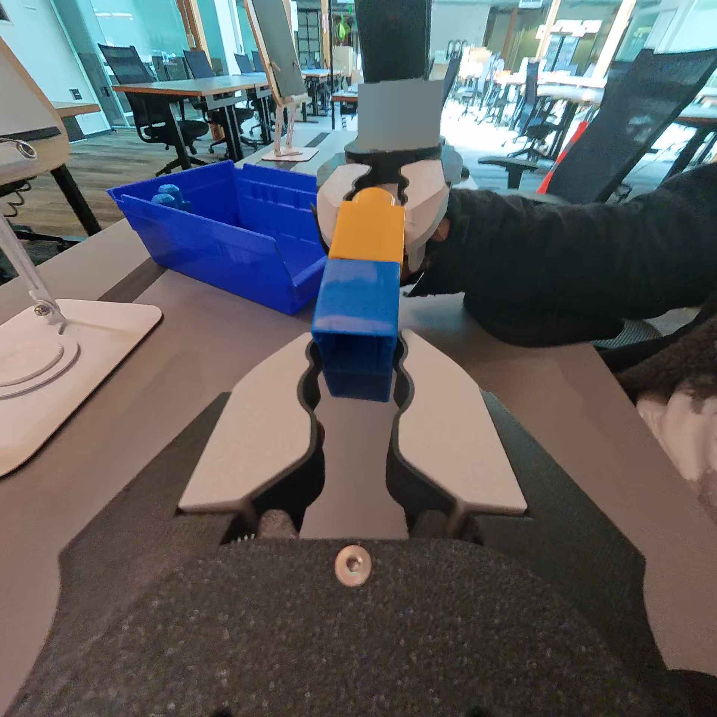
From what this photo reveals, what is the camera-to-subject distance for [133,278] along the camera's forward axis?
428 millimetres

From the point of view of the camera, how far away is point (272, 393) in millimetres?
91

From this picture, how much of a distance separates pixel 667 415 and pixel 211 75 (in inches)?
213.25

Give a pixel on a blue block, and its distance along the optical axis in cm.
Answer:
(357, 310), 11.2 cm

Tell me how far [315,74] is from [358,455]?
6.759 m

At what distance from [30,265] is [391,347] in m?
0.399

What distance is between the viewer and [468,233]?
29.7 centimetres

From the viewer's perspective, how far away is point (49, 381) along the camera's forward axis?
0.932 ft

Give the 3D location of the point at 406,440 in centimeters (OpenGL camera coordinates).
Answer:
(1.2, -2.1, -7.6)

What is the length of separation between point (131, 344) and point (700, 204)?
58.5 cm

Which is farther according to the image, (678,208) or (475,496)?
(678,208)

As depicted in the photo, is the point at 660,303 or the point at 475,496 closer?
the point at 475,496

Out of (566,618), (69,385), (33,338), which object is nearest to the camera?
(566,618)

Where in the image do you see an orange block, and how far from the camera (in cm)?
(366,232), 13.4 cm

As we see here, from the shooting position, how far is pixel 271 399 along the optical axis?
0.291 feet

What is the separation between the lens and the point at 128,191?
404 mm

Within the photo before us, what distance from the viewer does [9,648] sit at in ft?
0.522

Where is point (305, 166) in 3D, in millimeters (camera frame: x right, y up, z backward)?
(-171, 621, -974)

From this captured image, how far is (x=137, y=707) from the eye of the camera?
0.036 meters

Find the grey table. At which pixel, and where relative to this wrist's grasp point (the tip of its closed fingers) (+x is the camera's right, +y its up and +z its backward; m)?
(213, 349), offset (-0.157, 0.001, -0.184)
